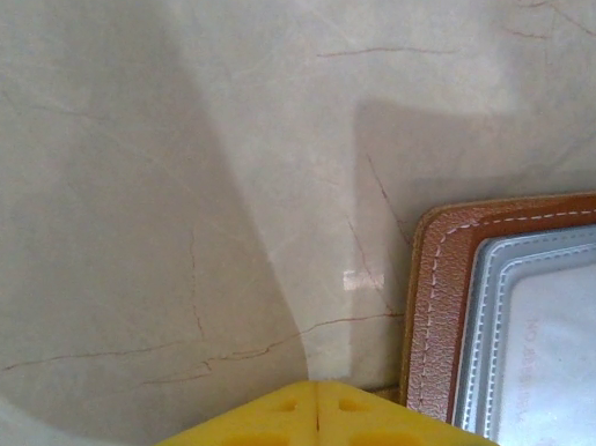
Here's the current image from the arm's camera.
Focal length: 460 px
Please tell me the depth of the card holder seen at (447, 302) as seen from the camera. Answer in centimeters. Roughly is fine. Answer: 9 cm
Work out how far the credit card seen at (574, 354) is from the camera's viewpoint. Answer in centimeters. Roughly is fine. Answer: 10 cm
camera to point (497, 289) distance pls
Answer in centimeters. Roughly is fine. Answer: 8 cm
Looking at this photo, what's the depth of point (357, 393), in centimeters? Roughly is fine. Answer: 8 cm
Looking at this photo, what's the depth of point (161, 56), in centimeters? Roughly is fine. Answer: 7 cm
